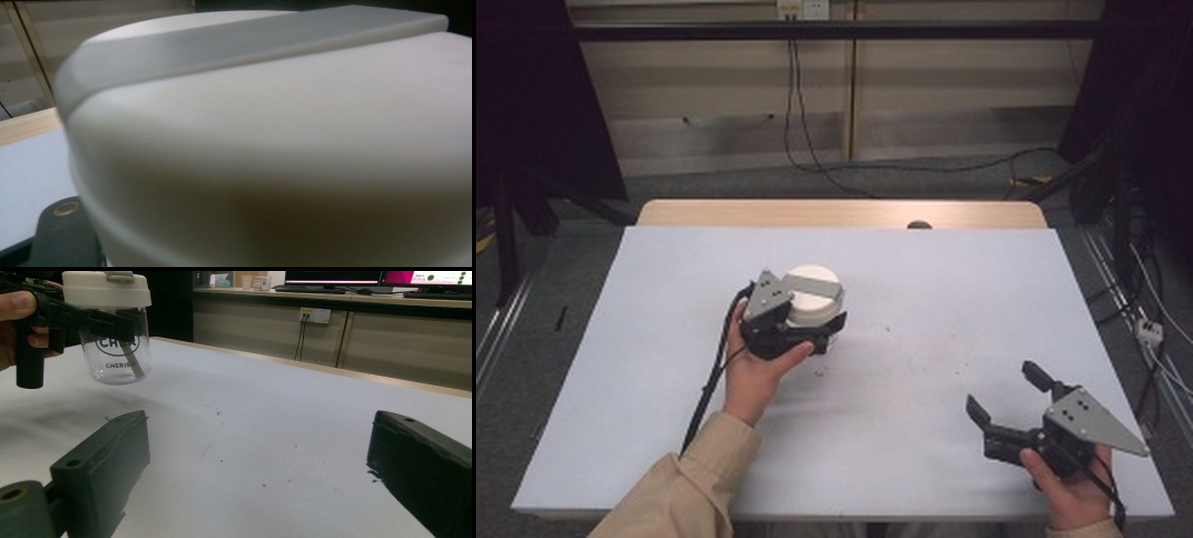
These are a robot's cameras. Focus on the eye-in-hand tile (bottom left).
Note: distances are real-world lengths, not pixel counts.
distance from the spot at (191, 340) to the spot at (326, 449) ... 136.9cm
the spot at (434, 510) vs the spot at (191, 340) farther ... The spot at (191, 340)
depth at the spot at (43, 366) ... 26.6cm
the spot at (43, 366) distance from the spot at (291, 386) ... 31.9cm
